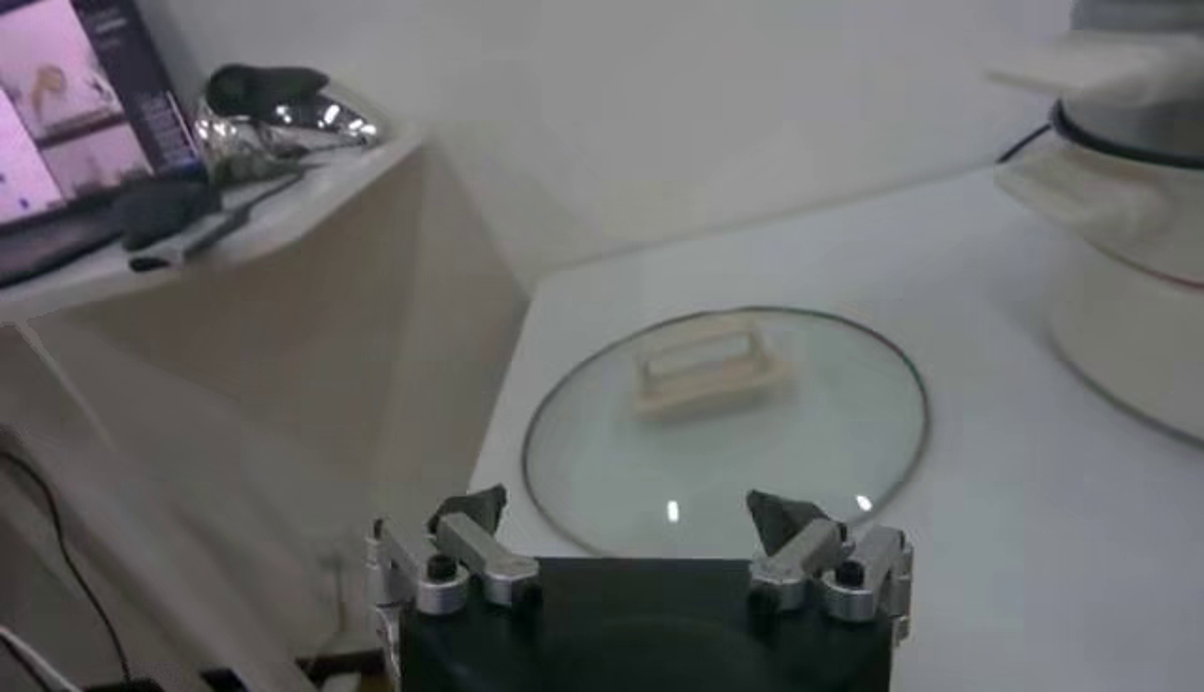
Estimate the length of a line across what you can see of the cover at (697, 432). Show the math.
Actual size ~ 28.0 cm
Endpoints: (527, 432), (928, 432)
Size in pixels = 928 - 527 = 401 px
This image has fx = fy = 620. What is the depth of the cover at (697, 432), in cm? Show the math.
Depth = focal length * actual size / size in pixels = 620 * 28.0 / 401 = 43.3 cm
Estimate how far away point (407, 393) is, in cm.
88.6
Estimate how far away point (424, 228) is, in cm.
75.5
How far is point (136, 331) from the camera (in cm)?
85.0
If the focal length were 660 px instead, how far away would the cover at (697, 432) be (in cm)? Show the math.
Depth = focal length * actual size / size in pixels = 660 * 28.0 / 401 = 46.1 cm
